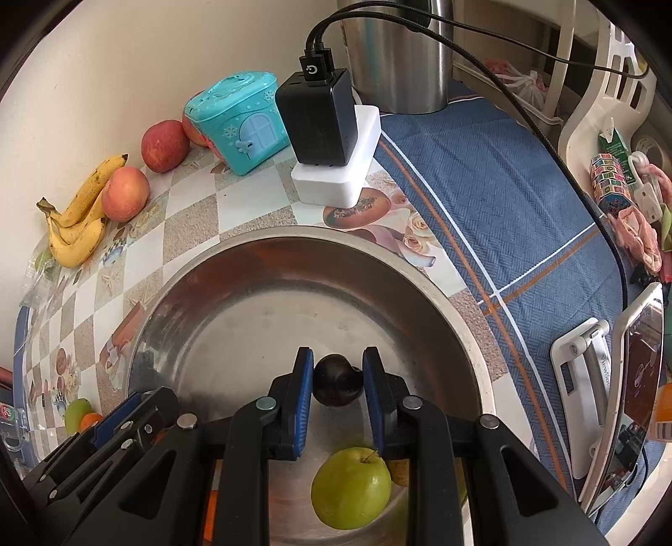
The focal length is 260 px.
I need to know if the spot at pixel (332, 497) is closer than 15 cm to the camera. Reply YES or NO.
YES

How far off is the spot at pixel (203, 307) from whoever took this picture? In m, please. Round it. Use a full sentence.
From the lens, the spot at pixel (203, 307) is about 0.17 m away.

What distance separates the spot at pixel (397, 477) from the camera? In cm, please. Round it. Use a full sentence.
Seen from the camera, the spot at pixel (397, 477) lies at a depth of 10 cm.

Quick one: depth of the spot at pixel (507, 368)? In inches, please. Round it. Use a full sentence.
Measured from the camera, the spot at pixel (507, 368) is 5 in away.

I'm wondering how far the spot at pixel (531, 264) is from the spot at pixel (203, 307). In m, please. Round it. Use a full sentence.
From the spot at pixel (203, 307) to the spot at pixel (531, 264) it is 0.24 m.

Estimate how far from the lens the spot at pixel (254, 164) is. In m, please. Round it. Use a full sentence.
The range from the camera to the spot at pixel (254, 164) is 0.22 m.

